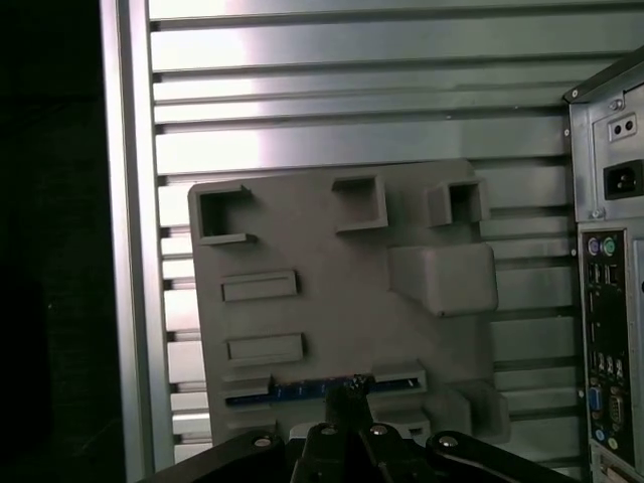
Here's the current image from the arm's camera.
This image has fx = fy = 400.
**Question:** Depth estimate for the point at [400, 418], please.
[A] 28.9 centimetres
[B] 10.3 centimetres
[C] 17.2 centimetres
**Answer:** [A] 28.9 centimetres

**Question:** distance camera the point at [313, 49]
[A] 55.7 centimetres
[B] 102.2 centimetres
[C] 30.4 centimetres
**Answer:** [C] 30.4 centimetres

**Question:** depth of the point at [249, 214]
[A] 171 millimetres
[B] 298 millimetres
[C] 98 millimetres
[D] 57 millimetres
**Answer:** [B] 298 millimetres

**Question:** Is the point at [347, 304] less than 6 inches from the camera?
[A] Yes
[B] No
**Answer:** [B] No

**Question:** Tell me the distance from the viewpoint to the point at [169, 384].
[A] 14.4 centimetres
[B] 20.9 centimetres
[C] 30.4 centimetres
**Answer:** [C] 30.4 centimetres

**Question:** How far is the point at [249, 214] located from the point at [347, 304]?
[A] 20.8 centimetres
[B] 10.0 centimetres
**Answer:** [B] 10.0 centimetres

